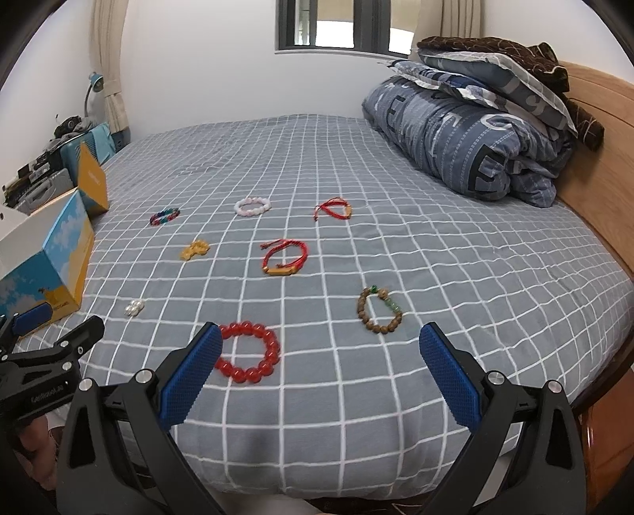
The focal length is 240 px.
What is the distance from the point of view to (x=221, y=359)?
7.95 inches

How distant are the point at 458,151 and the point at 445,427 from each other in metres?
0.559

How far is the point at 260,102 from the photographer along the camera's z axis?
1056 mm

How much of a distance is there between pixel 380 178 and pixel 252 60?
99.3 cm

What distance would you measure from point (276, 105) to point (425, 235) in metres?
1.111

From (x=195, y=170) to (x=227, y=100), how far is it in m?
0.658

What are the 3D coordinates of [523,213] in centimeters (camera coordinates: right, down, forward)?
(51.9, -11.6, 47.0)

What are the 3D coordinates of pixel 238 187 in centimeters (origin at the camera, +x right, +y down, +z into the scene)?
(-20.5, -17.1, 54.6)

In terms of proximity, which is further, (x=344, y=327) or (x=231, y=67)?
(x=231, y=67)

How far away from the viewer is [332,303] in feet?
0.891

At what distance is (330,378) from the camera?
0.643 feet

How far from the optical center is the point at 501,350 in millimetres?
205

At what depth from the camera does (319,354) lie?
217 millimetres

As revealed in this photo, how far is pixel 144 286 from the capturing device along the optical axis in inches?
10.62

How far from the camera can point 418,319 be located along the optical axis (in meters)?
0.252

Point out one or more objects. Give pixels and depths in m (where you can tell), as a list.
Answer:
- folded blue-grey lettered quilt (455,138): 0.476 m
- plain wooden headboard (604,182)
- dark-framed window (337,23)
- dark brown patterned blanket (495,47)

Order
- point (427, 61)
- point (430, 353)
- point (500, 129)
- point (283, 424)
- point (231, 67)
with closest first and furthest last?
point (430, 353)
point (283, 424)
point (500, 129)
point (427, 61)
point (231, 67)

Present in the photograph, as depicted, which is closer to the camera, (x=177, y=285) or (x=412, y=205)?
(x=177, y=285)
